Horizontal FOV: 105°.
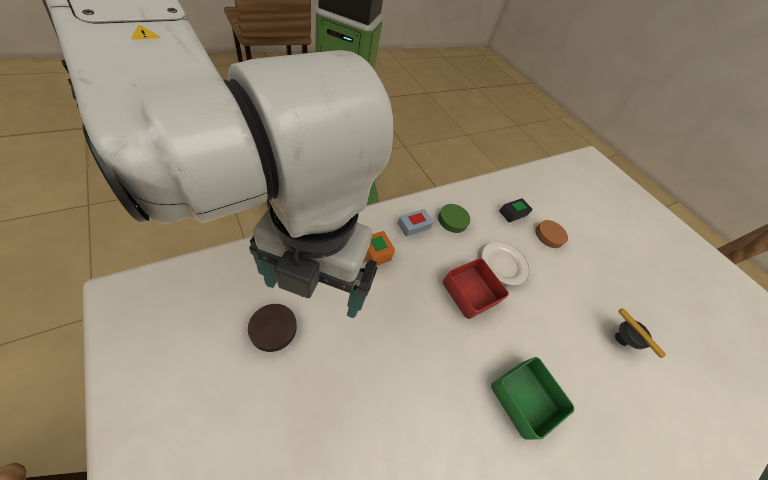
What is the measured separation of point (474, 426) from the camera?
507mm

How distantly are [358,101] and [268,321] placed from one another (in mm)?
466

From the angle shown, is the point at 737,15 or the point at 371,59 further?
the point at 737,15

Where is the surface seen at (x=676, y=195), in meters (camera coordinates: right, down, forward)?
(2.419, -0.368, 2.451)

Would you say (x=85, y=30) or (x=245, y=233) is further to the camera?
(x=245, y=233)

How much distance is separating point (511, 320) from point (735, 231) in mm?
2846

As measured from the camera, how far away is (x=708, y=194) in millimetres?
2286

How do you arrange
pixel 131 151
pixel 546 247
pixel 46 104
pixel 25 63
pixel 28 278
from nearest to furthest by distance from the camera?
pixel 131 151 → pixel 546 247 → pixel 28 278 → pixel 46 104 → pixel 25 63

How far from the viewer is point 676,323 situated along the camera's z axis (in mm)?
723

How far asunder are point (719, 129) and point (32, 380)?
4006 millimetres

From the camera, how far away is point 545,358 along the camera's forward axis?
0.60 m

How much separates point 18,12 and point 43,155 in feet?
3.36

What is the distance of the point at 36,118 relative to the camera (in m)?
1.65

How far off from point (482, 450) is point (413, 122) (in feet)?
7.41

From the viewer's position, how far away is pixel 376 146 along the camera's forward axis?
0.543 feet

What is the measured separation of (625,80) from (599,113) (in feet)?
0.99

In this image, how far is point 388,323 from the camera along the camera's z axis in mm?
580

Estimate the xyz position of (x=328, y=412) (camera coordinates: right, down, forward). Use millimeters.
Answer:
(-89, 277, 477)

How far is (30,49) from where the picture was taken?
6.188ft

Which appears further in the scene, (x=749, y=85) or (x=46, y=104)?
(x=749, y=85)

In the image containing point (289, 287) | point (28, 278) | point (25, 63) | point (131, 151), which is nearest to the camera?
point (131, 151)

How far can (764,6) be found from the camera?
72.25 inches

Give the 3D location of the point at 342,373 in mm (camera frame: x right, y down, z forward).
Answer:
(-72, 231, 513)
